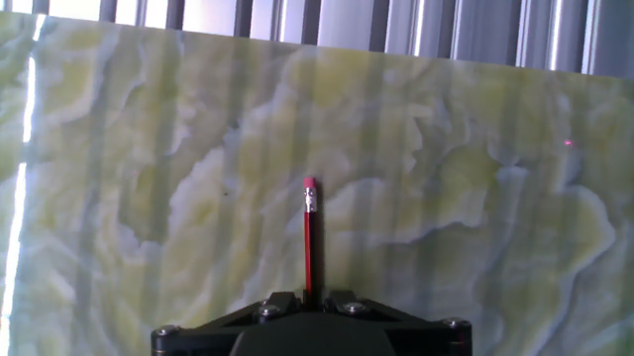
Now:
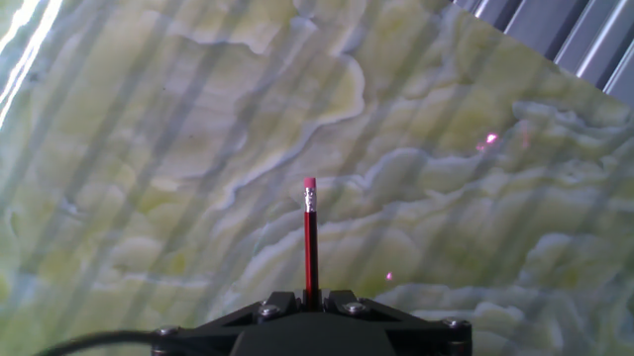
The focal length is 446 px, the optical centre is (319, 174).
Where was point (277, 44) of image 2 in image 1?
[493, 208]
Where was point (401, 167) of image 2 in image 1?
out of view
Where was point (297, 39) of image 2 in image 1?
[511, 192]
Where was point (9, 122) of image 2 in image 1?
out of view
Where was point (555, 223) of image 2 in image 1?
out of view
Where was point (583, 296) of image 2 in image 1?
out of view
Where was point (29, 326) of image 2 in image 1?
out of view
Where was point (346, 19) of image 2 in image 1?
[554, 149]
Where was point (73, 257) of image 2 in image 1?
out of view
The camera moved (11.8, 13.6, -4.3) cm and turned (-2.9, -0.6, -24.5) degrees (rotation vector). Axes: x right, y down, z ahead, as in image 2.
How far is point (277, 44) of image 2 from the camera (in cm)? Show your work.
Match in image 1: (493, 208)
Lens distortion: small
Corrected for the turn = (493, 208) rotated by (2.9, 0.6, 24.5) degrees = (472, 256)
Parallax in y = 256 - 44 = 212 px
Pixels from centre = 256 - 174 = 82 px
Depth = (focal length · move down - pixels from centre · move ahead) / parallax = (446 · 13.6 - 82 · (-4.3)) / 212 = (6065.6 - (-352.6)) / 212 = 6418.2 / 212 = 30.3 cm
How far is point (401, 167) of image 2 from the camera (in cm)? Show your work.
Match in image 1: out of view, so can't triangulate
Depth ≈ 30.8 cm
